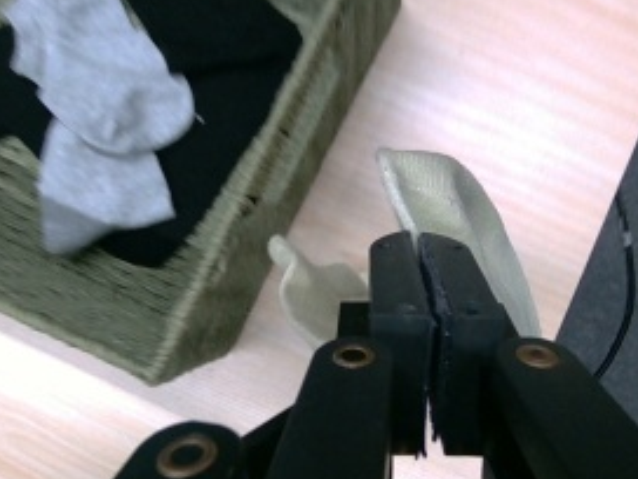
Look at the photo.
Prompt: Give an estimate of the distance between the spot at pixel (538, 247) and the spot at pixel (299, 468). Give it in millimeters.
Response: Roughly 295 mm.

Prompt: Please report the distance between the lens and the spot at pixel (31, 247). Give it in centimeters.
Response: Roughly 34.9 cm.

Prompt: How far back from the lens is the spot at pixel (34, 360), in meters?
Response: Roughly 0.348 m.

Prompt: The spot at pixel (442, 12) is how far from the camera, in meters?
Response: Roughly 0.331 m.

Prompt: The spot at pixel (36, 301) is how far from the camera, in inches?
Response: Roughly 9.6 in.

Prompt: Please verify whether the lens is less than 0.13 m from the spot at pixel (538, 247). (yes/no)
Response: No.

